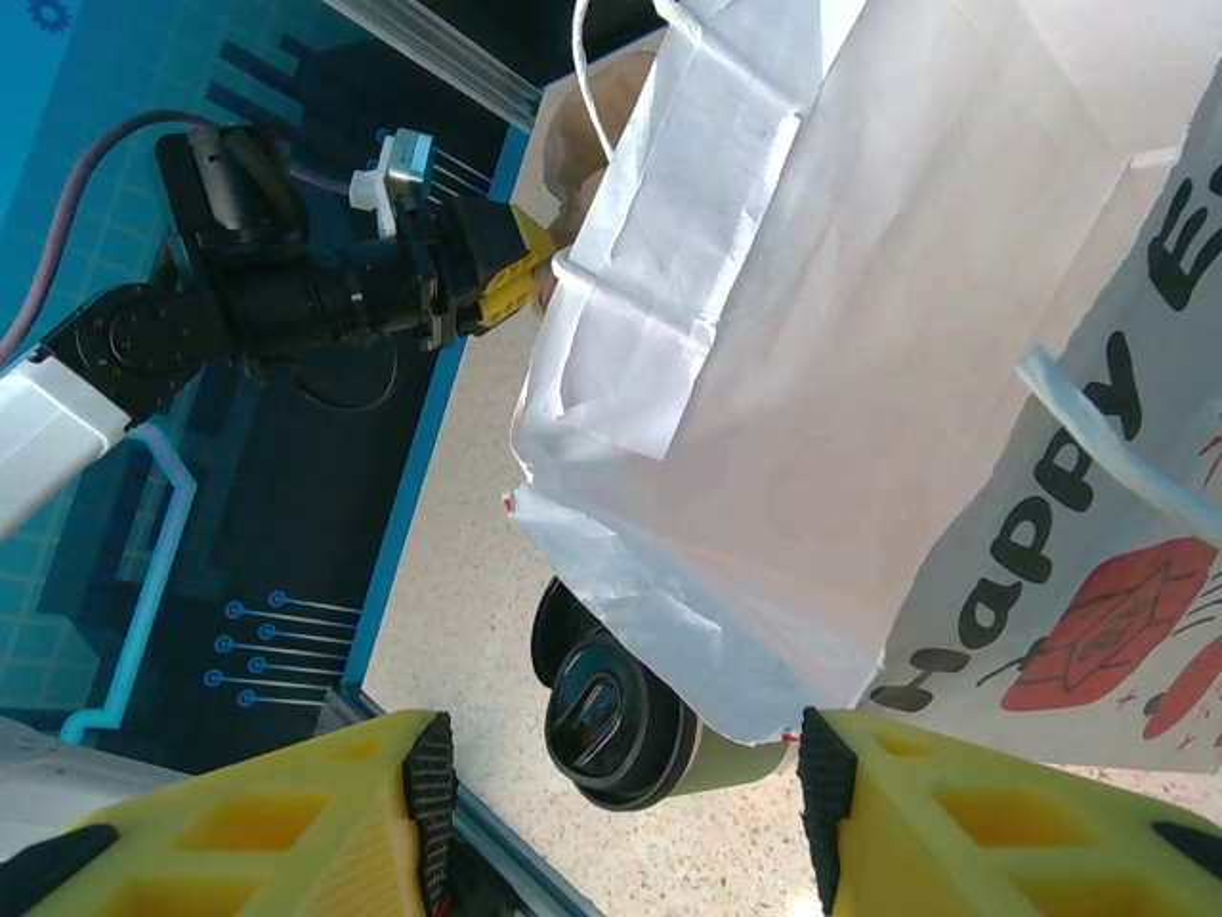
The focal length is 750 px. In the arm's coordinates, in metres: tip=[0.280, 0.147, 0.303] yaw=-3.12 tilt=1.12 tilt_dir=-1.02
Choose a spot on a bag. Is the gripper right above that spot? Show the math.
Bag: pixel (860, 287)
Where the gripper would land: (1193, 786)
Gap right in the picture ≈ -0.016 m
Gap up in the picture ≈ 0.146 m
Picture right, in the arm's axes = (cos(yaw), sin(yaw)) = (cos(-3.12), sin(-3.12)) = (-1.000, -0.022)
Picture up, in the arm's axes = (-sin(yaw), cos(yaw)) = (0.022, -1.000)
Move = gap right × picture right + gap up × picture up = -0.016 × (-1.000, -0.022) + 0.146 × (0.022, -1.000) = (0.019, -0.146) m
Target = tip + move = (0.280, 0.147) + (0.019, -0.146) = (0.299, 0.001) m
Length of the move = √(0.019² + (-0.146)²) = 0.147 m
Lined up (within 0.02 m)? 0.147 ≥ 0.02, so no
